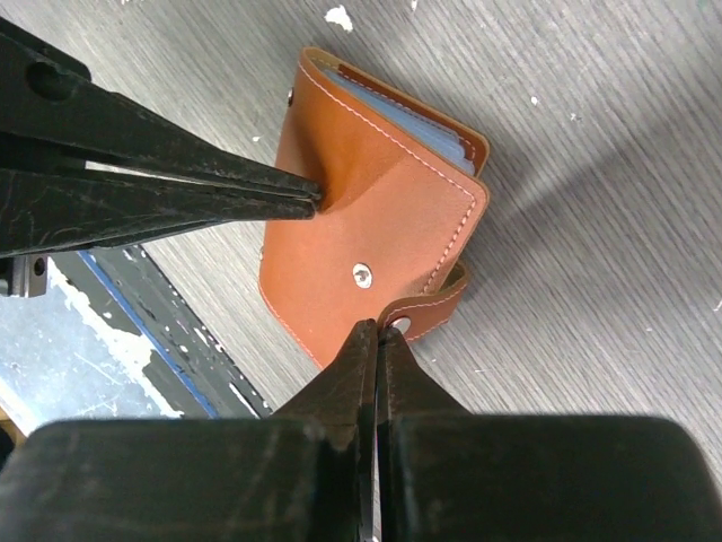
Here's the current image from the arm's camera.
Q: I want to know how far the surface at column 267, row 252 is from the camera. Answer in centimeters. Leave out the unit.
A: 19.9
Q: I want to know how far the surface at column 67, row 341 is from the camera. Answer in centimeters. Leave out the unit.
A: 42.1
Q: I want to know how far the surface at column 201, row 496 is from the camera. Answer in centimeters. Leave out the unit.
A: 3.2
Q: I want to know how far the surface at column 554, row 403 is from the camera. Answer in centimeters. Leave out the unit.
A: 18.0
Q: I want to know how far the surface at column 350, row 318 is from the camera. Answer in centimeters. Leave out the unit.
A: 17.7
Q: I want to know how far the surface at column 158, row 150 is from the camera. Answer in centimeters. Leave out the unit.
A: 12.7
